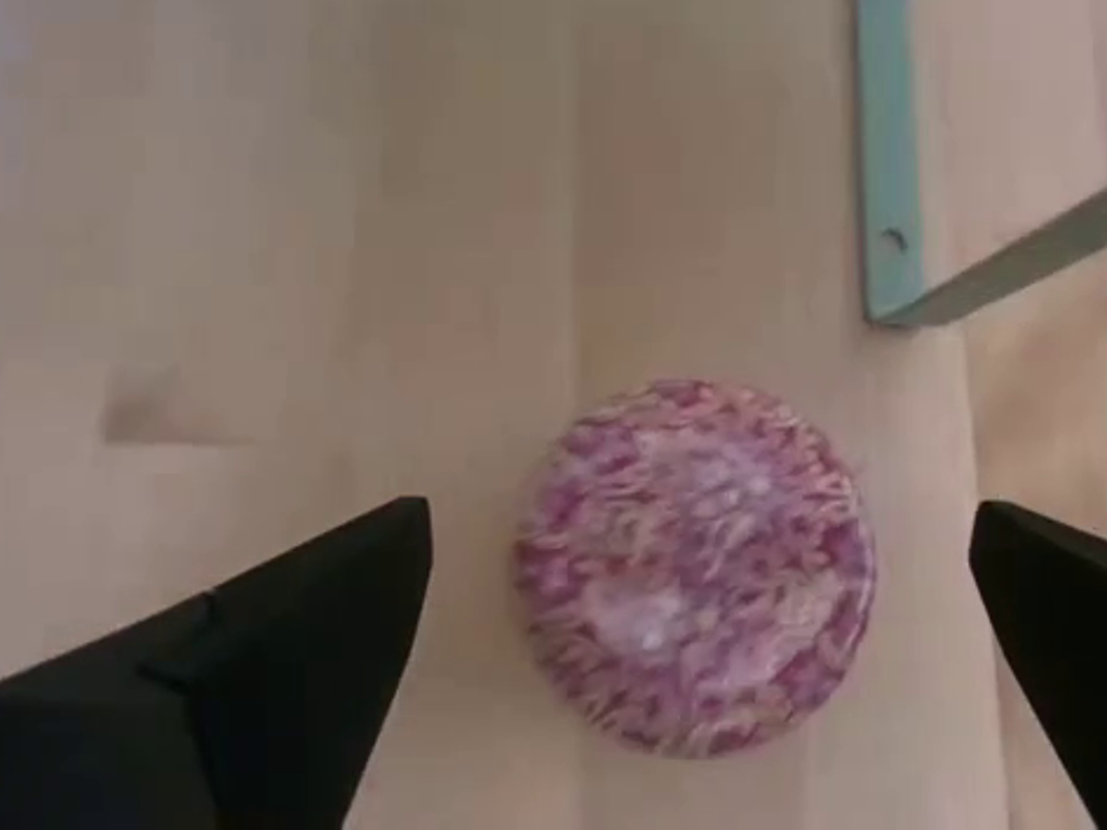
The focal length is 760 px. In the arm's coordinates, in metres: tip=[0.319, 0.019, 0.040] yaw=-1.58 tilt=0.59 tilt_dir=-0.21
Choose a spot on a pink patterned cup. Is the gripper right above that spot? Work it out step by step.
Pink patterned cup: pixel (690, 561)
Going straight down, the gripper lands at: (690, 543)
Gap right in the image ≈ 0.000 m
Gap up in the image ≈ -0.002 m
Image right, in the arm's axes = (cos(yaw), sin(yaw)) = (cos(-1.58), sin(-1.58)) = (-0.009, -1.000)
Image up, in the arm's axes = (-sin(yaw), cos(yaw)) = (1.000, -0.009)
Move = gap right * image right + gap up * image up = 0.000 * (-0.009, -1.000) + (-0.002) * (1.000, -0.009) = (-0.002, 0.000) m
Goal = tip + move = (0.319, 0.019) + (-0.002, 0.000) = (0.317, 0.019) m
Length of the move = sqrt((-0.002)^2 + 0.000^2) = 0.002 m
Lined up (within 0.02 m)? 0.002 < 0.02, so yes
